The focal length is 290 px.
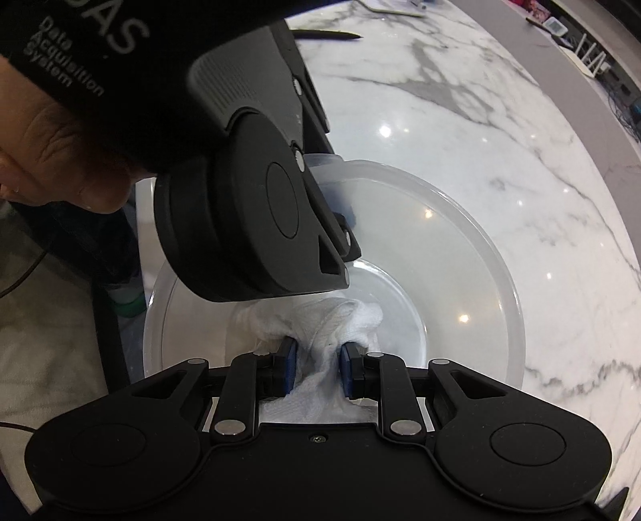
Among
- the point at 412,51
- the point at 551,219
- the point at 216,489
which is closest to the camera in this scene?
the point at 216,489

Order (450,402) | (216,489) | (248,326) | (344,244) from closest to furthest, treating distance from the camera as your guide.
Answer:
(216,489) < (450,402) < (344,244) < (248,326)

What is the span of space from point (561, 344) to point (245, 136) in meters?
0.28

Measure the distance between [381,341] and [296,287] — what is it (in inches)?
4.98

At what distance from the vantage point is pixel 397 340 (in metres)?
0.18

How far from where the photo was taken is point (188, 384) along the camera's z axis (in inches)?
2.97

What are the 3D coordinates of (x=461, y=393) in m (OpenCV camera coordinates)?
(0.037, 0.032, 0.067)

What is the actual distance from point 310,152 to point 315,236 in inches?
2.66

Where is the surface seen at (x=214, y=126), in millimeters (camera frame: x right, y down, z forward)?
(-17, -23, 42)

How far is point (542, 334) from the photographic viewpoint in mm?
193

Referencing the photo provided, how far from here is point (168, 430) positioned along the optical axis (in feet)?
0.17

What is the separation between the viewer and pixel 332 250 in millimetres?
104

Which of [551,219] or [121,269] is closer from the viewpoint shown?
[551,219]

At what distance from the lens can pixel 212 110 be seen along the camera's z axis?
40 millimetres

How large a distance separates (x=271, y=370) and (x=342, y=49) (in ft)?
1.07

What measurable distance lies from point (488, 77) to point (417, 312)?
13.67 inches

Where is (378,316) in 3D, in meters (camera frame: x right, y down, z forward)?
(0.029, 0.023, 0.142)

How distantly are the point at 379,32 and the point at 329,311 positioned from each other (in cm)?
36.4

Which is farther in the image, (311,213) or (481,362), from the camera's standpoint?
(481,362)

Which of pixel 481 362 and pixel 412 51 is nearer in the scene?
pixel 481 362

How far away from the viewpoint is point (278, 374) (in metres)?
0.10

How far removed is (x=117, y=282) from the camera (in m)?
0.42

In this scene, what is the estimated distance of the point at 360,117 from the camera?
0.764 ft
